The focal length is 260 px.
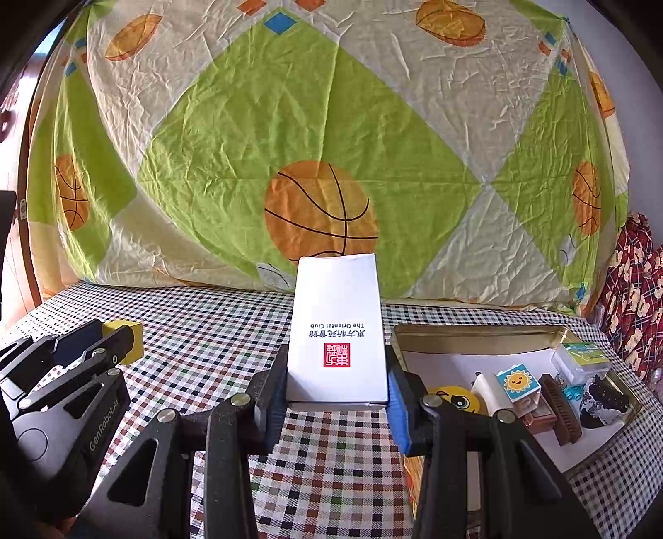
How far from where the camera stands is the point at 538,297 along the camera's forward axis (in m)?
0.385

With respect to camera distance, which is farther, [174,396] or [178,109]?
[178,109]

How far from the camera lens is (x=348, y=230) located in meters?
0.335

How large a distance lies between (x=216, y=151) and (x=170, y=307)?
24.1 centimetres

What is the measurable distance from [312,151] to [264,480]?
34.5cm

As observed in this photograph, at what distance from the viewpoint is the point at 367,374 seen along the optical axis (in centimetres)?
9.6

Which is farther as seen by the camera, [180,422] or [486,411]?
[486,411]

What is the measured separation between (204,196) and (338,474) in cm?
36.0

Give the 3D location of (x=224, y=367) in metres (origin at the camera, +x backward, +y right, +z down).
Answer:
(-0.242, -0.116, 0.086)

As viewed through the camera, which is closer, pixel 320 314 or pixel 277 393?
pixel 277 393

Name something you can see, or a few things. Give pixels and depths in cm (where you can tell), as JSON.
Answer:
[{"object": "white box", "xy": [337, 328], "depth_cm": 10.9}, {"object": "basketball sheet", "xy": [332, 137], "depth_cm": 28.7}, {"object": "sun block", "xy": [518, 384], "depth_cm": 16.7}, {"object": "yellow toy", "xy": [454, 398]}, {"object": "gold tray", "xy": [468, 332], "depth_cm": 25.7}, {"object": "brown brush", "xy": [560, 413]}]

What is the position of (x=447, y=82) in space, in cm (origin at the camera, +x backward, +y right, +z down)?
(-25.5, 16.5, -29.5)

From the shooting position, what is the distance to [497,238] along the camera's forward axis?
0.344 meters

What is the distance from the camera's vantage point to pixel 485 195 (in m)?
0.319

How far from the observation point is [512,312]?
0.388 metres

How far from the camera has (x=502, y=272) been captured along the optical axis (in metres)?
0.365

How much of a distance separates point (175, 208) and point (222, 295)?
0.159 metres

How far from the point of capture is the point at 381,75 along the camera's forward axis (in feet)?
0.832
